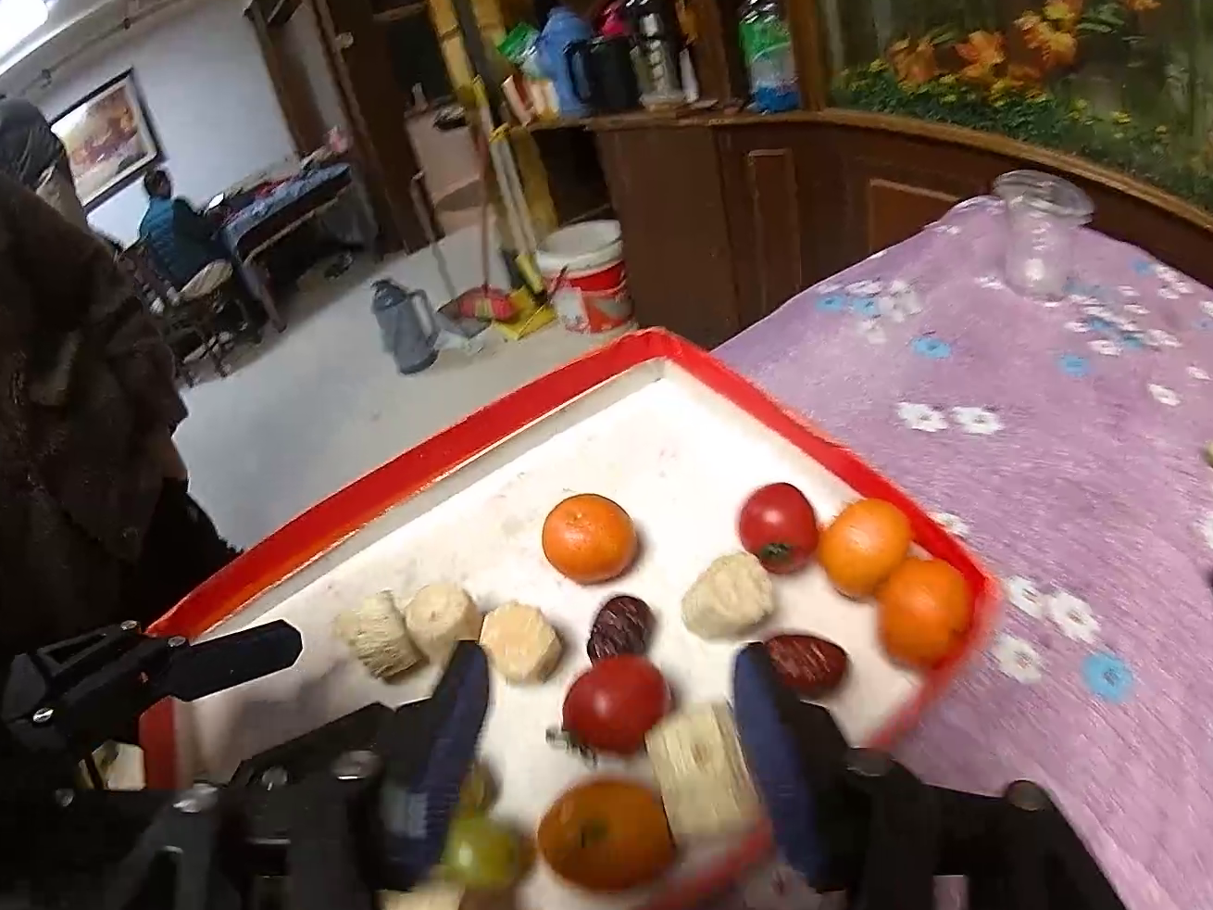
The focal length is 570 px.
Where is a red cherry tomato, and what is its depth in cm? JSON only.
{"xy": [620, 695], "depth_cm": 15.6}
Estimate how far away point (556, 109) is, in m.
1.419
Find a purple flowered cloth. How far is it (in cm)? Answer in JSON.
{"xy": [1053, 432], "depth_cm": 23.0}
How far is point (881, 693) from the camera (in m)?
0.167
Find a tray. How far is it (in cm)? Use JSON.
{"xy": [646, 423], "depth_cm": 27.1}
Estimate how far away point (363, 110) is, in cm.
251.3
